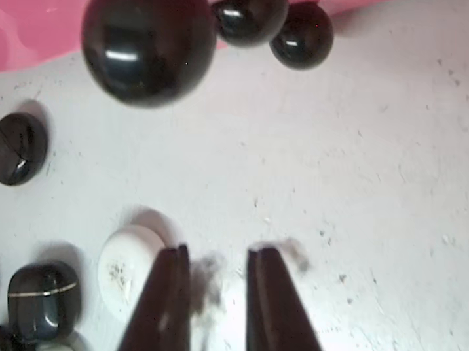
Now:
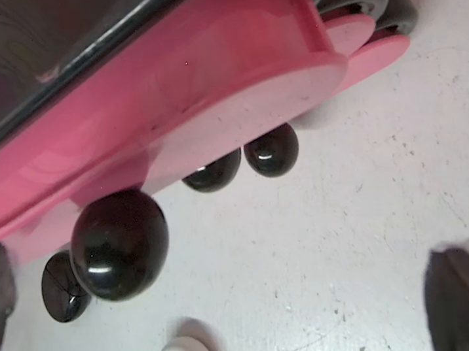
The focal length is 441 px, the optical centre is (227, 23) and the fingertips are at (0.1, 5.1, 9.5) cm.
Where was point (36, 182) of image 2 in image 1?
out of view
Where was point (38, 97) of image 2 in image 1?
out of view
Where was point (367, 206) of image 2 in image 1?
[387, 130]
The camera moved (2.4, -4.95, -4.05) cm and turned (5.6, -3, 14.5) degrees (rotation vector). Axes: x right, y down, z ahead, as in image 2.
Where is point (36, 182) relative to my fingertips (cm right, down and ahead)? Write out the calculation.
In image 1: out of view, so can't triangulate
Depth ≈ 14.1 cm
Right of the camera ≈ -6.1 cm
Down from the camera ≈ 4.7 cm
From the fingertips = (right, down, depth) − fingertips = (-6.1, 4.7, 14.1) − (0.1, 5.1, 9.5) = (-6.2, -0.4, 4.6) cm
Between the fingers? no
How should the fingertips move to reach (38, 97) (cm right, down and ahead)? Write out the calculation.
In image 1: out of view, so can't triangulate
Depth ≈ 12.7 cm
Right of the camera = (x − centre x) × depth / focal length = (38 − 227) × 12.7 / 441 = -5.4 cm
Down from the camera = (y − centre y) × depth / focal length = (97 − 23) × 12.7 / 441 = 2.1 cm
From the fingertips = (right, down, depth) − fingertips = (-5.4, 2.1, 12.7) − (0.1, 5.1, 9.5) = (-5.5, -3.0, 3.2) cm
Between the fingers? no
